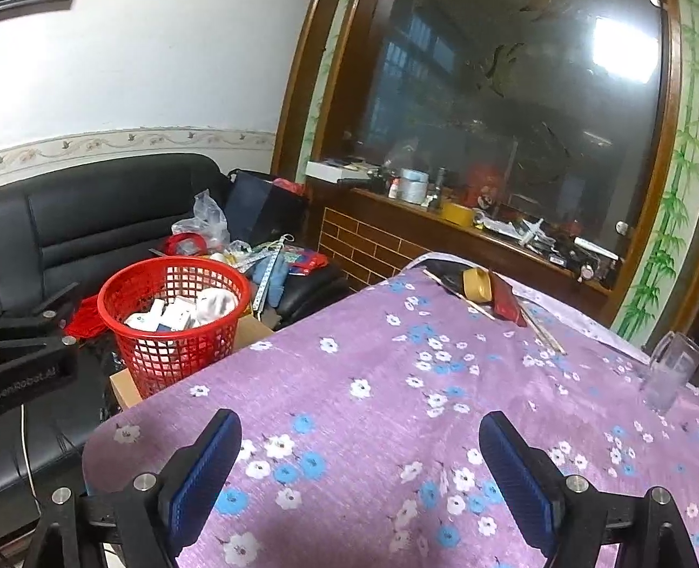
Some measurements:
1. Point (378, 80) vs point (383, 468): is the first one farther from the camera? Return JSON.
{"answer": true}
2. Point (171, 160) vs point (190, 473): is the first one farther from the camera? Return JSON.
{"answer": true}
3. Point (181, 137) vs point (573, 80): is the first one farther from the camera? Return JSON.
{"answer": true}
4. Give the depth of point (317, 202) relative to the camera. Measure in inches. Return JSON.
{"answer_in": 54.0}
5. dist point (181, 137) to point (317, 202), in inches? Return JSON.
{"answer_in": 28.6}
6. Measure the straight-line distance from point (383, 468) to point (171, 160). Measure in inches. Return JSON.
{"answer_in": 52.6}
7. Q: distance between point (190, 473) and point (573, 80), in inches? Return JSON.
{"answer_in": 51.6}
